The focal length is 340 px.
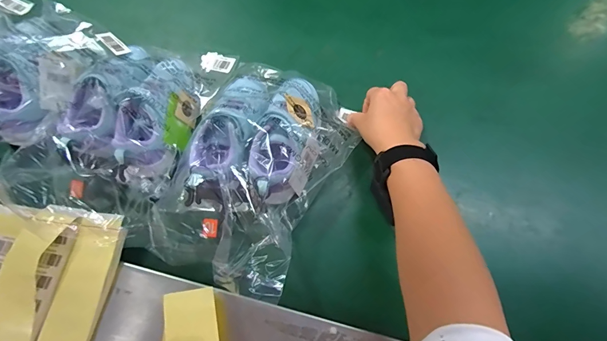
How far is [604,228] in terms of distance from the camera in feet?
1.45

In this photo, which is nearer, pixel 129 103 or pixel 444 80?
pixel 129 103

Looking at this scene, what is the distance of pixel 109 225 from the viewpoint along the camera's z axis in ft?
1.33

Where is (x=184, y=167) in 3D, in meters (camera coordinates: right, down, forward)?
(-0.156, -0.003, 0.449)

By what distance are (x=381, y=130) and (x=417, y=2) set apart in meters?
0.32

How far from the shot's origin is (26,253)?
0.39m

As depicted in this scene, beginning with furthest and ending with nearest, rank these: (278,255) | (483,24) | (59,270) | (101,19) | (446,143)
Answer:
(101,19) → (483,24) → (446,143) → (59,270) → (278,255)

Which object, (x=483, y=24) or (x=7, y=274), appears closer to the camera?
(x=7, y=274)

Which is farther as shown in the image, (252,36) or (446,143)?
(252,36)

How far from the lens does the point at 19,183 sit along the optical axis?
0.42m

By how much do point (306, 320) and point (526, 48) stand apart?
537 millimetres

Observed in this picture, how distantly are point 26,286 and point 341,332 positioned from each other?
352 millimetres

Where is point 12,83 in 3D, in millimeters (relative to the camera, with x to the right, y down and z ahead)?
(-399, -119, 470)

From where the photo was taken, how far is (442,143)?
0.51 m

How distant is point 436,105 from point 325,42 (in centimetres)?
21.1

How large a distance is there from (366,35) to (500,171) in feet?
0.99

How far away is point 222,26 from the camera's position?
1.966 ft

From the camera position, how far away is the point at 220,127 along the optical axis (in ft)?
1.43

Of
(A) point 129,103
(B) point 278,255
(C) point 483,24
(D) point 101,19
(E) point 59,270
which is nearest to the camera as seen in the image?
(B) point 278,255

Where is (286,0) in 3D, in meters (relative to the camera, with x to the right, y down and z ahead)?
(-0.030, -0.307, 0.618)

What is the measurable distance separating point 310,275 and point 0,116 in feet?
1.48

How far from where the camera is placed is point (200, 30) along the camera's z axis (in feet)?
1.95

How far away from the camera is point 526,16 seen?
586 millimetres
